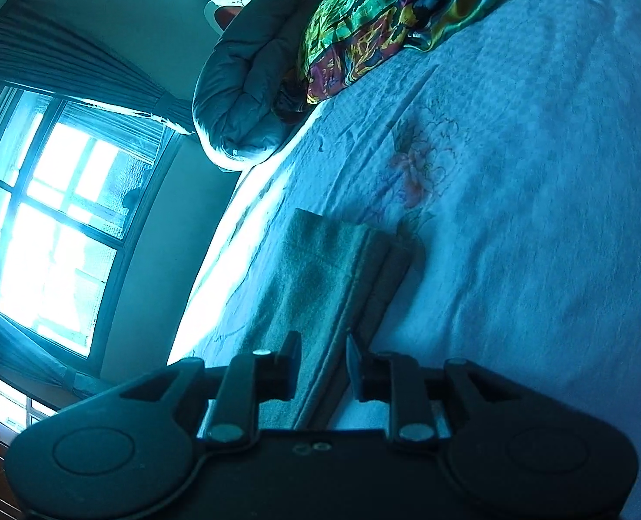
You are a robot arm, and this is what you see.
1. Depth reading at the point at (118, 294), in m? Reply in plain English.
1.60 metres.
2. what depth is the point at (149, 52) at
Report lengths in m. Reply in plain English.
I'd say 1.36 metres.
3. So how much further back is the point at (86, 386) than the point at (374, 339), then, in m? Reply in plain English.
The point at (86, 386) sits 1.29 metres further back.
